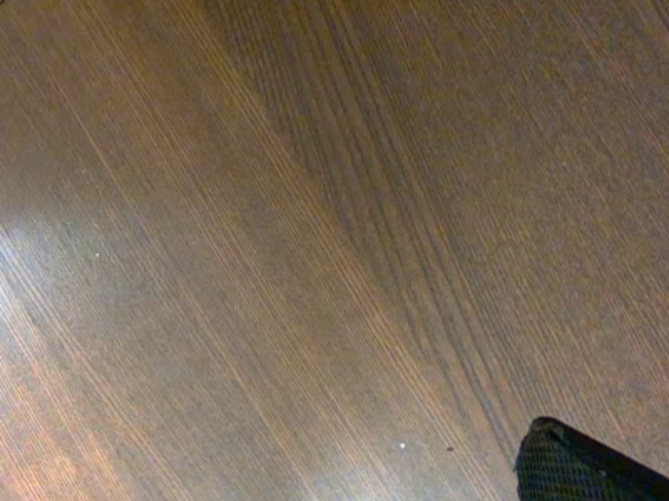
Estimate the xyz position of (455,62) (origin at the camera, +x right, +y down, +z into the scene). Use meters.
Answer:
(0.059, -0.093, 0.280)

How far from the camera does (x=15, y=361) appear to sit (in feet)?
1.083

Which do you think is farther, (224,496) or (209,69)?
(224,496)

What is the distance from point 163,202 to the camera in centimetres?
30.5

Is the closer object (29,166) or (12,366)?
(29,166)

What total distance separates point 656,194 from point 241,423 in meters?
0.250

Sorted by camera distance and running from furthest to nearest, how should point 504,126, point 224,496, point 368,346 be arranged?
point 224,496, point 368,346, point 504,126

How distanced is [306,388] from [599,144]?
0.197 metres

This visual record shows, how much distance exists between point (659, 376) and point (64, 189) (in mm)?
340

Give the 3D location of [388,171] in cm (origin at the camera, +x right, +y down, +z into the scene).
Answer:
(2.7, -4.1, 29.1)

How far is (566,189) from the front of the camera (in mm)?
285

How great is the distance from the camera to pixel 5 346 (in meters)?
0.329

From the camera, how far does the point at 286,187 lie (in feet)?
0.974

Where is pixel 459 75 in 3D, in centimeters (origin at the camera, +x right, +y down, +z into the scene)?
(6.1, -8.7, 28.1)

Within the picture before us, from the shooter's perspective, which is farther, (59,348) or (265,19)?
(59,348)

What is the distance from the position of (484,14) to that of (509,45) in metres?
0.020

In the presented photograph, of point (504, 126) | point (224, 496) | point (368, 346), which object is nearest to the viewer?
point (504, 126)

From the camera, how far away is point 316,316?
1.006 ft

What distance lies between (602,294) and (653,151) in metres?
0.073

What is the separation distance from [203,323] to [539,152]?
20.2 centimetres

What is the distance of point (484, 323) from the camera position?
0.980ft

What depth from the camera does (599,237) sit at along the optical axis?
28.7cm

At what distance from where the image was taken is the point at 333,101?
0.944 feet
